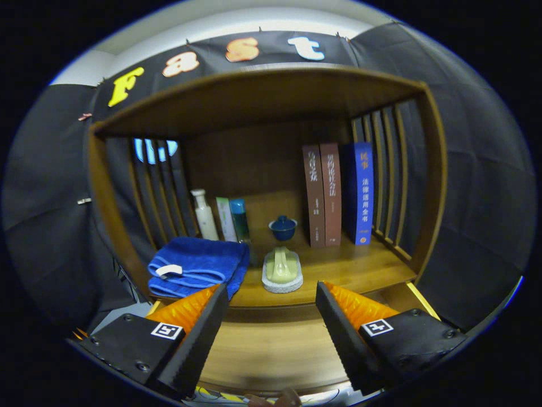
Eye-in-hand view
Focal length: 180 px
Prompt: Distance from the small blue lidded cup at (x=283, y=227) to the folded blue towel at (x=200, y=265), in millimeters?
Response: 240 mm

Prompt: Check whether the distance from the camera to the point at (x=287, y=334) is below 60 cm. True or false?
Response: true

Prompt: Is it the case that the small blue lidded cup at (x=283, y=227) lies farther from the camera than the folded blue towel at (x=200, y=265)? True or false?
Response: true

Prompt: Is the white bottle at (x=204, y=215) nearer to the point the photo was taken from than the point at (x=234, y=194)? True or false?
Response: true

